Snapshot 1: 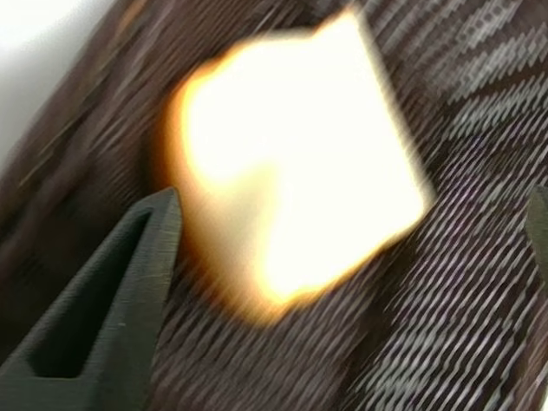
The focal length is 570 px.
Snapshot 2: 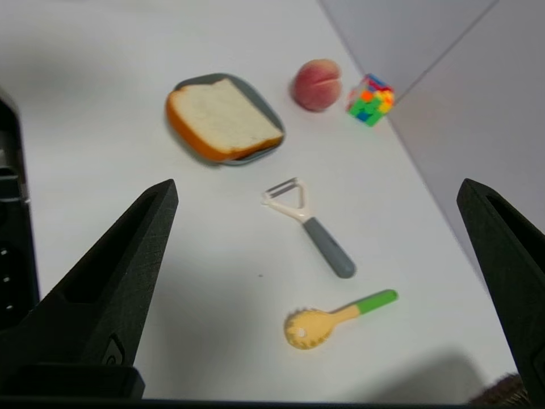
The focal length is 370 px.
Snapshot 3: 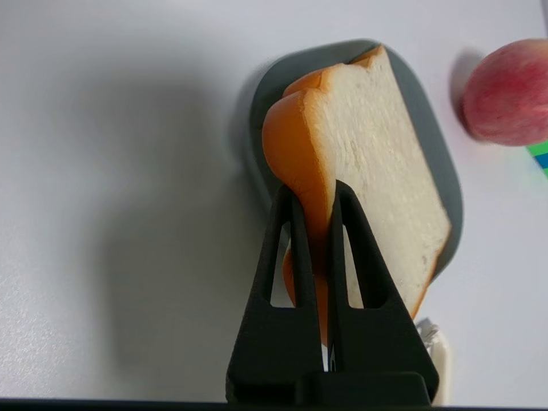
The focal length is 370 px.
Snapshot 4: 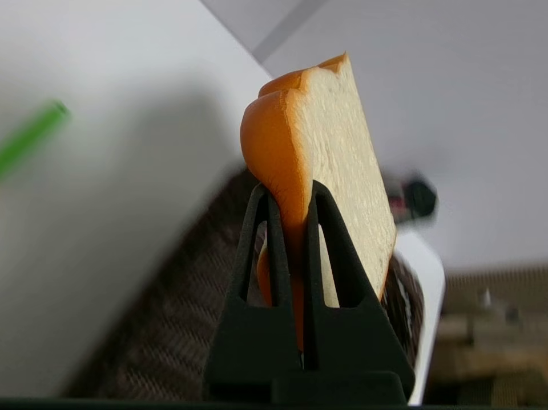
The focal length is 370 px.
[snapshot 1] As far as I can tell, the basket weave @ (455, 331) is 26 cm from the camera.
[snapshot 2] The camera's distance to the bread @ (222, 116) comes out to 45 cm.
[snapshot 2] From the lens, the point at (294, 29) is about 75 cm away.
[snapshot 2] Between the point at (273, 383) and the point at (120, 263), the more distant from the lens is the point at (273, 383).
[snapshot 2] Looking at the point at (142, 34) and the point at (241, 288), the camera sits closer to the point at (241, 288).
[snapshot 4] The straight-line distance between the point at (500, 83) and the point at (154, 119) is 38 cm.
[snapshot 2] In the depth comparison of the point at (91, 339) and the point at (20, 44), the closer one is the point at (91, 339).
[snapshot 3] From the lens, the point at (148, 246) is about 15 cm away.
